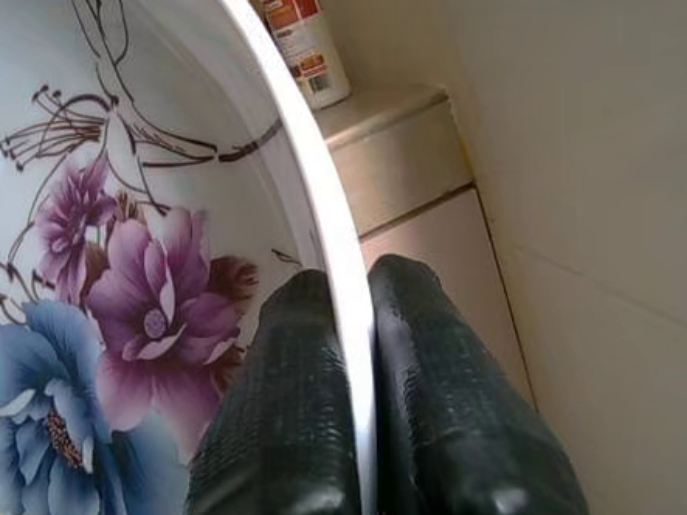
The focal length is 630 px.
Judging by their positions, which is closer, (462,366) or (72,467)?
(462,366)

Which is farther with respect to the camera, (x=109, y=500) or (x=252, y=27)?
(x=109, y=500)

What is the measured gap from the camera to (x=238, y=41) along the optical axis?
8.7cm

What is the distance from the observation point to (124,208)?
0.127 m

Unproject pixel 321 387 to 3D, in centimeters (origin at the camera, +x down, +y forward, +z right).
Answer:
(1.3, 6.4, -0.2)

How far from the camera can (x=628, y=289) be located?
36.5 centimetres

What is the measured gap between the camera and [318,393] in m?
0.063

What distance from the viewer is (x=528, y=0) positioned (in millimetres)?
320

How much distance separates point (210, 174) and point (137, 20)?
32 millimetres

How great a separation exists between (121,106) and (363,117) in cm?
34.4

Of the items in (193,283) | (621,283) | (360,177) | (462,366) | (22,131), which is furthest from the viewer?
(360,177)

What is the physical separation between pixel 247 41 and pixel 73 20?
0.065 m

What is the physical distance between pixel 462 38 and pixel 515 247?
0.158 m

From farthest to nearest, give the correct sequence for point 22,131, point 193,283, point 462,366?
point 22,131
point 193,283
point 462,366

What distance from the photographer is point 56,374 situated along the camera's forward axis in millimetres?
139

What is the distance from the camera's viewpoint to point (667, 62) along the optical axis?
25.9 centimetres

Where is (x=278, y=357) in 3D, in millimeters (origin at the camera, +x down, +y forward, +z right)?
(11, 67, -7)

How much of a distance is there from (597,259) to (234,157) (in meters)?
0.317

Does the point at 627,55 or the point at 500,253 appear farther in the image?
the point at 500,253

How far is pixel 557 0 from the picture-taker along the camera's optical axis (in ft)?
0.980

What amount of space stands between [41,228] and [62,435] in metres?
0.048

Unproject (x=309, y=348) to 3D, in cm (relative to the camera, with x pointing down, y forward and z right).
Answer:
(1.0, 6.8, -0.4)

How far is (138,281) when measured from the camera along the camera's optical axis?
0.125 metres
